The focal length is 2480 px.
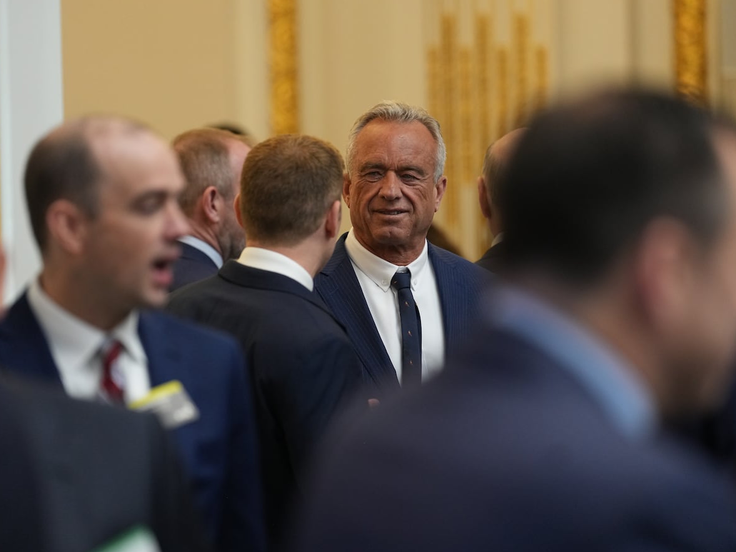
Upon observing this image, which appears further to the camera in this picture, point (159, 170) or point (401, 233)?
point (401, 233)

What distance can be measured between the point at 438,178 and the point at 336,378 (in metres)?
2.72

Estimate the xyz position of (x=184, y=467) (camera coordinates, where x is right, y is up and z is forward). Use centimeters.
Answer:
(-30, -31, 405)

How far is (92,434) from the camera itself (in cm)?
370

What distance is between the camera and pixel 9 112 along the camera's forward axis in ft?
28.3

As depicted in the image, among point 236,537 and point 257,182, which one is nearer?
point 236,537

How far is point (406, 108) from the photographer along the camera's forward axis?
871 cm

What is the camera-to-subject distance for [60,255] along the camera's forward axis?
4.74 m

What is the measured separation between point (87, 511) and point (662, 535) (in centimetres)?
153

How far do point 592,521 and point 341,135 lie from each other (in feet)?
38.7

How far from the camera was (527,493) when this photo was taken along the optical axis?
226 cm

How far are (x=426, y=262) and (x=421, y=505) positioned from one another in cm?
598

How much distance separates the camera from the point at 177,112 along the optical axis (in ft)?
42.3

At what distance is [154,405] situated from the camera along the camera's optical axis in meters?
4.62

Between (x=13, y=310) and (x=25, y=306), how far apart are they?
0.10 ft

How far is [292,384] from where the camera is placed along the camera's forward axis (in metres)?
6.11

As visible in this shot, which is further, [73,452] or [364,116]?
[364,116]

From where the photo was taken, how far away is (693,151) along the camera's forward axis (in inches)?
104

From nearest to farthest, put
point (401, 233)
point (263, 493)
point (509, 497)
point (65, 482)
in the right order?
point (509, 497) → point (65, 482) → point (263, 493) → point (401, 233)

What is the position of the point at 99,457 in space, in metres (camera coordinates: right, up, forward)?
(-0.40, -0.27, 3.68)

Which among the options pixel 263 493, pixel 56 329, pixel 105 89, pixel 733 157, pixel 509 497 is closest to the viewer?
pixel 509 497

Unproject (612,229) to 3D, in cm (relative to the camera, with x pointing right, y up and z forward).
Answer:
(25, 5, 253)

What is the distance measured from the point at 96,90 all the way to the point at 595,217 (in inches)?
396
